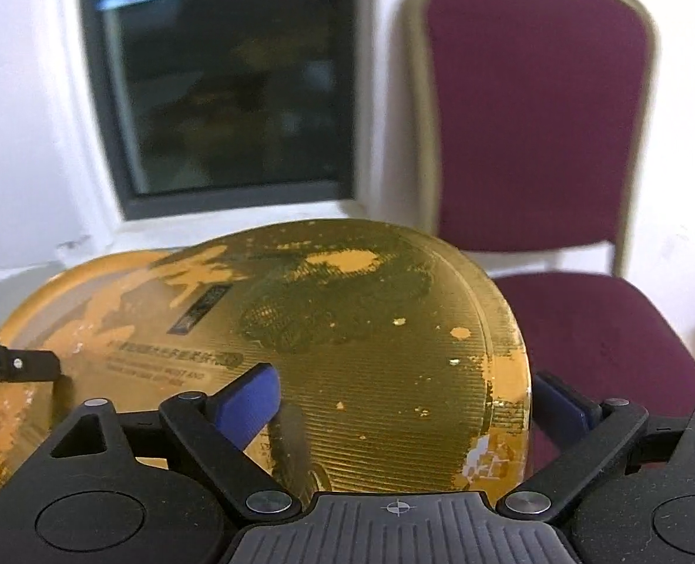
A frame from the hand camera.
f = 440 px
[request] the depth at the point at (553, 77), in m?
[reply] 0.525 m
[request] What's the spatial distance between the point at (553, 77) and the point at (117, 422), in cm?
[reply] 64.1 cm
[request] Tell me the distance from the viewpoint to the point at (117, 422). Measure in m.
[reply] 0.081 m
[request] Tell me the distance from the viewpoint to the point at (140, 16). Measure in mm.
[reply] 584 mm
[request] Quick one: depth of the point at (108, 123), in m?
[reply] 0.654 m
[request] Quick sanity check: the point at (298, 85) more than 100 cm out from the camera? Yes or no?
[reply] no
